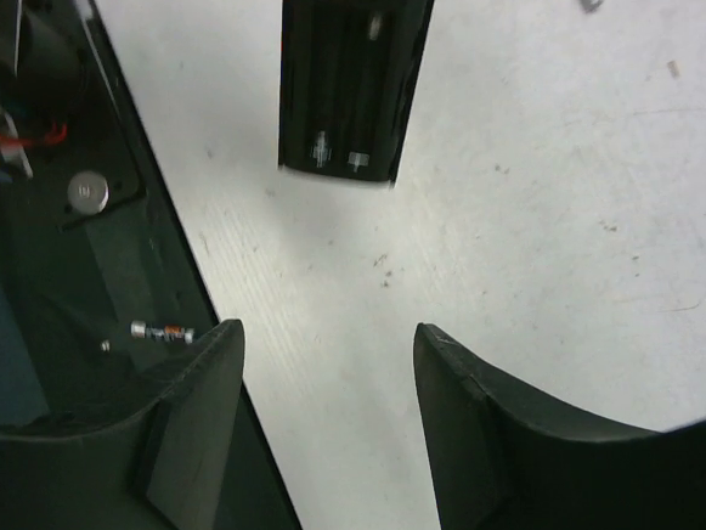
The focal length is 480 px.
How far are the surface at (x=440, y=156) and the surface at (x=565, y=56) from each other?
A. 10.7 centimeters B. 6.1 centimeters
A
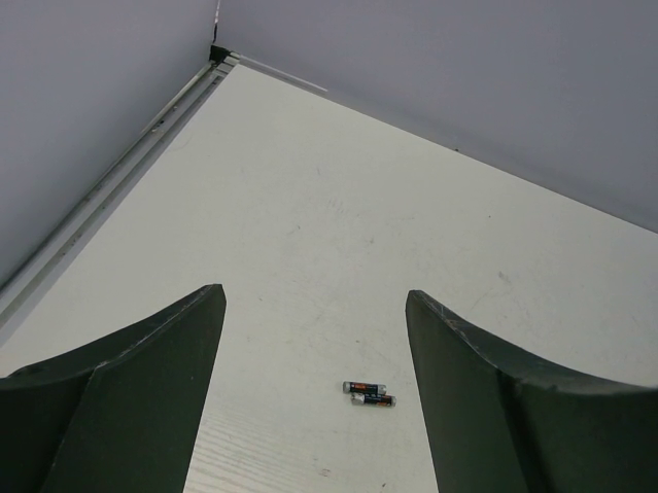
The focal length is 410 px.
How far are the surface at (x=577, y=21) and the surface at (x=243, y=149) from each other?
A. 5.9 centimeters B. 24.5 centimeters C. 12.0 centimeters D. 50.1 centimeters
D
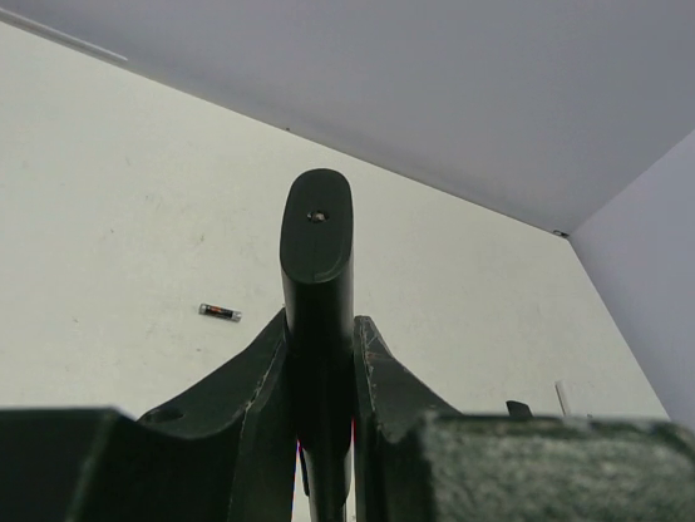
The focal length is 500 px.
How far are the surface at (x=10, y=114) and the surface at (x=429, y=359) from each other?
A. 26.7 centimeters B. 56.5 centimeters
B
